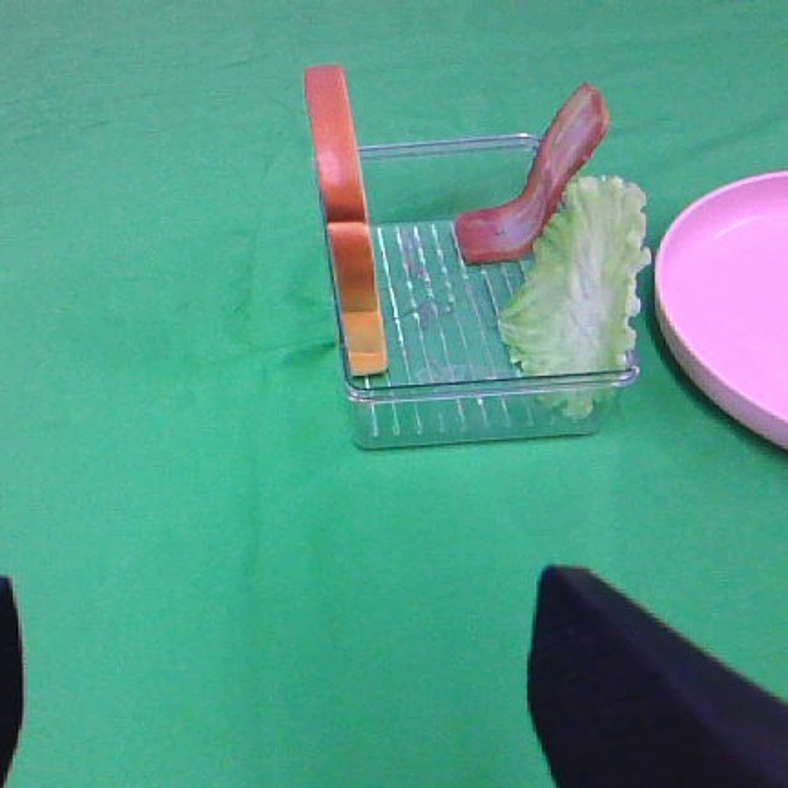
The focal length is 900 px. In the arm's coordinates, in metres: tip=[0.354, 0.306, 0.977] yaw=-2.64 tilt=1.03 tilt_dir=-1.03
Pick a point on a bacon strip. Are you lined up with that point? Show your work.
Bacon strip: at (535, 183)
Going straight down, the gripper lands: below the image
Offset right in the image ≈ 0.141 m
Offset up in the image ≈ 0.365 m
Image right, in the arm's axes = (cos(yaw), sin(yaw)) = (cos(-2.64), sin(-2.64)) = (-0.877, -0.481)
Image up, in the arm's axes = (-sin(yaw), cos(yaw)) = (0.481, -0.877)
Move = offset right × image right + offset up × image up = 0.141 × (-0.877, -0.481) + 0.365 × (0.481, -0.877) = (0.052, -0.388) m
Goal = tip + move = (0.354, 0.306) + (0.052, -0.388) = (0.406, -0.082) m
Length of the move = √(0.052² + (-0.388)²) = 0.391 m
Lined up (within 0.02 m)? 0.391 ≥ 0.02, so no
